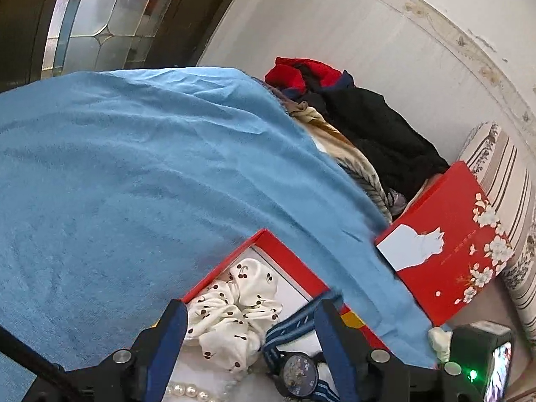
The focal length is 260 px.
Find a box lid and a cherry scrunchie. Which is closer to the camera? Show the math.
Box lid: pixel (449, 242), depth ≈ 35.9 cm
Cherry scrunchie: pixel (236, 314), depth ≈ 16.7 cm
Depths: 16.7 < 35.9
Closer to the camera: cherry scrunchie
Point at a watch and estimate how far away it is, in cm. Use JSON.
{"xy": [298, 372], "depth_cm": 17.3}
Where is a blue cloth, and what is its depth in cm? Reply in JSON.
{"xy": [106, 173], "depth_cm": 21.0}
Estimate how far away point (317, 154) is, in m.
0.443
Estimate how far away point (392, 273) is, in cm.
40.2
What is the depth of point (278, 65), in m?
0.653
